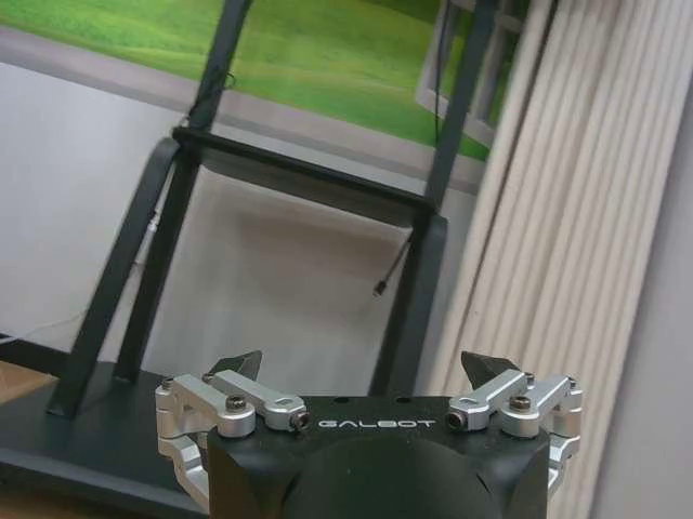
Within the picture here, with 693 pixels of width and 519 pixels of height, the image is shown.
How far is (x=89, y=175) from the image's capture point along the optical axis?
1.025 m

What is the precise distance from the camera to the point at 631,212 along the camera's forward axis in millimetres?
883

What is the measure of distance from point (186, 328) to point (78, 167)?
47.5cm

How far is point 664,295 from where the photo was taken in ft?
2.784

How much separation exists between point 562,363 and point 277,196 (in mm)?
731

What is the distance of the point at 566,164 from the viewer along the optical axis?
0.891 m

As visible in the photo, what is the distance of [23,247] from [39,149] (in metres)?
0.241

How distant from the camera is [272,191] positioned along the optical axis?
102.2 centimetres

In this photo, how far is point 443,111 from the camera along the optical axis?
102.9 centimetres

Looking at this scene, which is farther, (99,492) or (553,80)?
(553,80)

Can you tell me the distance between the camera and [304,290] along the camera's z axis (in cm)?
102.1

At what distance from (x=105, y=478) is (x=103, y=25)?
40.44 inches

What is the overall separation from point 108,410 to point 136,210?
1.160 feet

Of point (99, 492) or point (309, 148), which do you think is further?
point (309, 148)

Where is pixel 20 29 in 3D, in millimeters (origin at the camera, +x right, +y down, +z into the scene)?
(-783, -574, 1027)

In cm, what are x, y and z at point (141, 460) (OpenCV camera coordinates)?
(-29.2, 28.7, 61.6)

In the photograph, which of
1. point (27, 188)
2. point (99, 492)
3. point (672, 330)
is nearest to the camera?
point (99, 492)

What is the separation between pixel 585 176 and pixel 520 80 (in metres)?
0.251

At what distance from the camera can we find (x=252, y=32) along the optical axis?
1030 millimetres

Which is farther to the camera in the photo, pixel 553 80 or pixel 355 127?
pixel 355 127

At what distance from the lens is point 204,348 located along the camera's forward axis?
40.07 inches

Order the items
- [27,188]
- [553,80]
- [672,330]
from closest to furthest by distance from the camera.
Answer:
[672,330]
[553,80]
[27,188]

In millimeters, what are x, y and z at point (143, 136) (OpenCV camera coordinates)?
(-482, -311, 1026)
